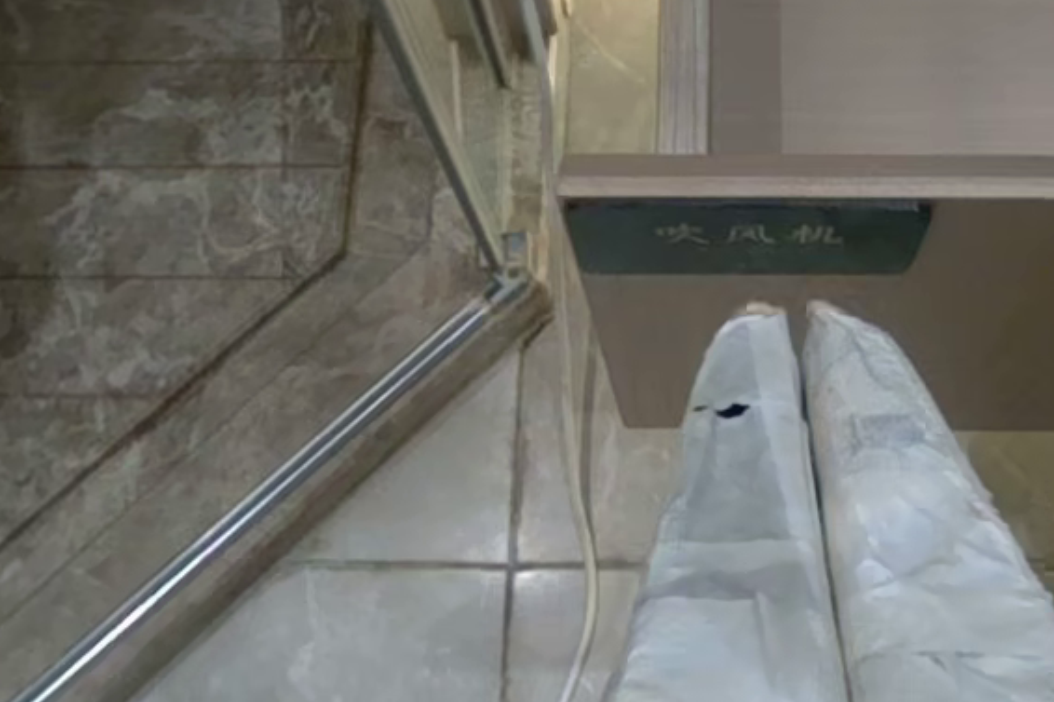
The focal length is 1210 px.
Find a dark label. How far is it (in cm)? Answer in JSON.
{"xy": [634, 233], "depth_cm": 30.8}
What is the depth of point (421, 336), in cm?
71.6
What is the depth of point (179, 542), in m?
0.683
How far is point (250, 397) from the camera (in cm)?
70.5
